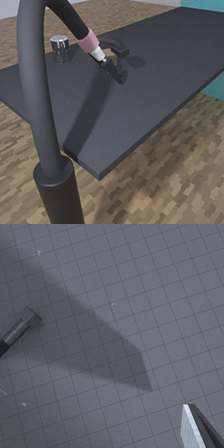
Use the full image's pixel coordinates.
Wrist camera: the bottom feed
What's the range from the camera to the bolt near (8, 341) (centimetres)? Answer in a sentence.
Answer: The bolt near (8, 341) appears at a camera distance of 12.1 centimetres.
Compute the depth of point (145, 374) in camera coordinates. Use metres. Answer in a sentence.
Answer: The depth of point (145, 374) is 0.120 metres.
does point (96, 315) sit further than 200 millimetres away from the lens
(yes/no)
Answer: no
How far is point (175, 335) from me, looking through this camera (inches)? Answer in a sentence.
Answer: From the lens, point (175, 335) is about 4.8 inches away.
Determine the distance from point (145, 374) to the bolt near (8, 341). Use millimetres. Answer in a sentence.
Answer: A string stretched from point (145, 374) to the bolt near (8, 341) would measure 65 millimetres.
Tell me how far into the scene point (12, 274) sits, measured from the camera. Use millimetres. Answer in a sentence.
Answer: Point (12, 274) lies at roughly 136 millimetres from the camera.
